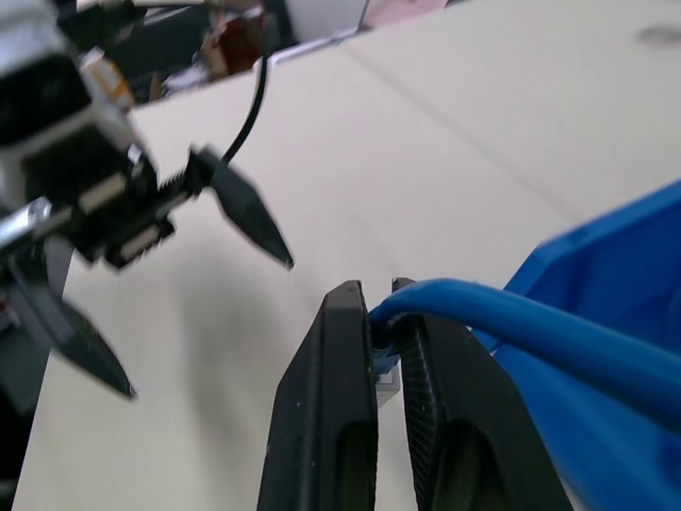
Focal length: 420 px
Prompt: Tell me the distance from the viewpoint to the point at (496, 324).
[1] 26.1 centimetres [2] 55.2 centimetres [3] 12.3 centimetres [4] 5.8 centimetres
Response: 4

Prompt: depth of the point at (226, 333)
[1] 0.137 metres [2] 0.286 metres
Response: 2

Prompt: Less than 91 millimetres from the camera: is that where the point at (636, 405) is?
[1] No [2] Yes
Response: 2

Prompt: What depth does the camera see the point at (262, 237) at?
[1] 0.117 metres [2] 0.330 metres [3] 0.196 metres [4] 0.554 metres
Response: 3

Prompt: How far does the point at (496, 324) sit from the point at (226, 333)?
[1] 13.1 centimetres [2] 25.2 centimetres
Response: 2

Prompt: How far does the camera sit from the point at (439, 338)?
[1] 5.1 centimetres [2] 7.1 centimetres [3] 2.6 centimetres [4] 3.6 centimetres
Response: 2

